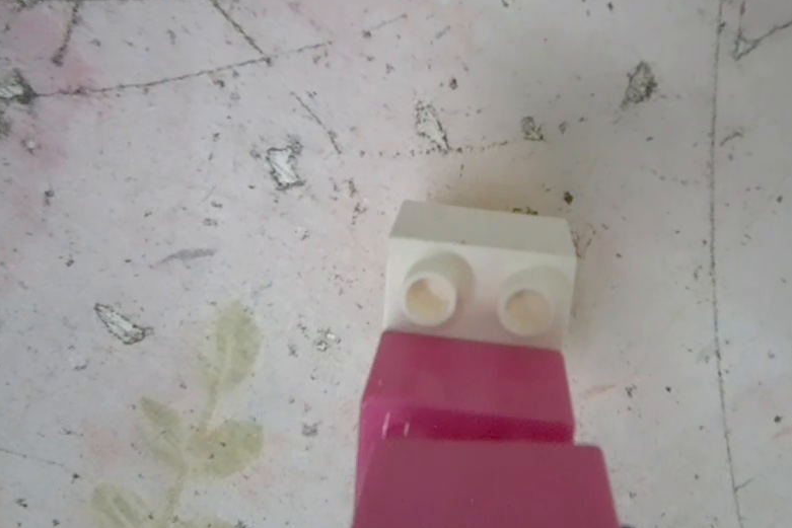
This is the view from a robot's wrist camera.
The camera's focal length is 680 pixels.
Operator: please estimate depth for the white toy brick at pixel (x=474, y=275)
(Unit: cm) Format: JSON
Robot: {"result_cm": 11.4}
